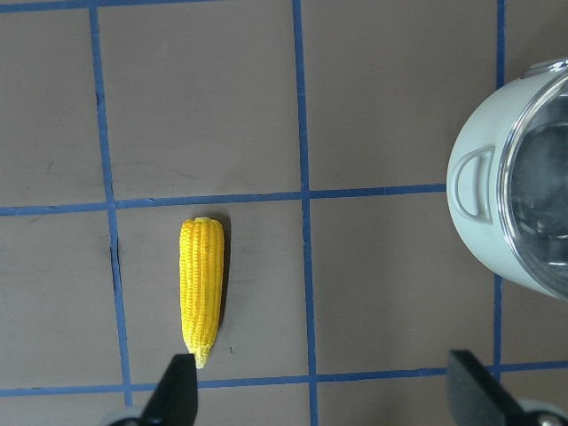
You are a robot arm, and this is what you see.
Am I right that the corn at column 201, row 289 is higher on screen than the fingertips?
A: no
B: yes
B
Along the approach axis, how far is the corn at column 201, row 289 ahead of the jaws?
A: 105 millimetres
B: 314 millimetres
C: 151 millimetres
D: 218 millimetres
B
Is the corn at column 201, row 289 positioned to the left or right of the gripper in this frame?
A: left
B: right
A
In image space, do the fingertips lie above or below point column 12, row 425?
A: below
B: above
B
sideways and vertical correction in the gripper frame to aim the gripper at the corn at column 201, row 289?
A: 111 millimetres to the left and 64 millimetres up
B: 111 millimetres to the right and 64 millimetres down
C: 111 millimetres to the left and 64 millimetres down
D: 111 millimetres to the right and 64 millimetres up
C
